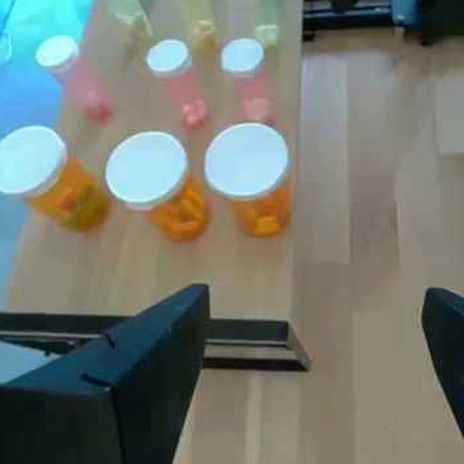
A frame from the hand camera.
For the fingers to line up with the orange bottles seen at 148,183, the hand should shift three inches to the left.
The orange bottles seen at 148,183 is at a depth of nine inches.
